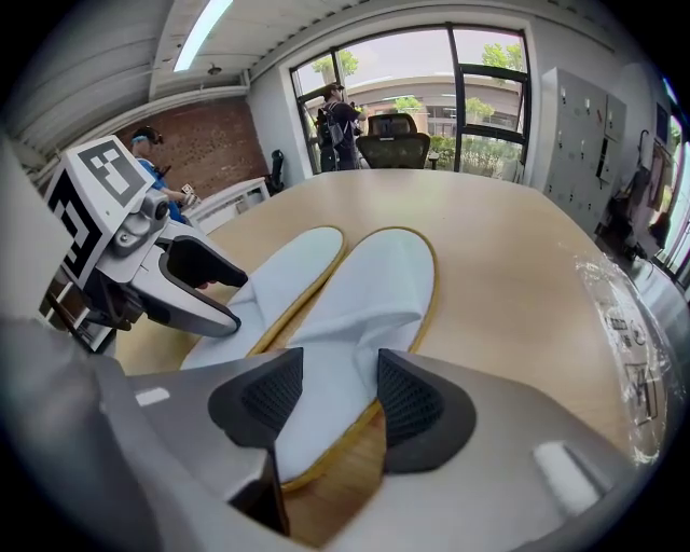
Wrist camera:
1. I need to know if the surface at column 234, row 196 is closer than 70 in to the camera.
yep
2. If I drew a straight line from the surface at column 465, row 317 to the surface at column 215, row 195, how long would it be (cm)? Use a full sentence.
Measured point to point, the surface at column 465, row 317 and the surface at column 215, row 195 are 197.3 cm apart.
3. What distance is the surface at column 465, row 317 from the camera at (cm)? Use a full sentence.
The z-distance from the camera to the surface at column 465, row 317 is 11.2 cm.
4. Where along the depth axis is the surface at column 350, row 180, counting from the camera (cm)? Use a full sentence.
From the viewpoint of this photo, the surface at column 350, row 180 is 55.1 cm away.
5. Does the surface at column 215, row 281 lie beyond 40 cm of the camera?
nope
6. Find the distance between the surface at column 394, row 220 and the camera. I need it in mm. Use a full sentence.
In camera coordinates, the surface at column 394, row 220 has a depth of 266 mm.
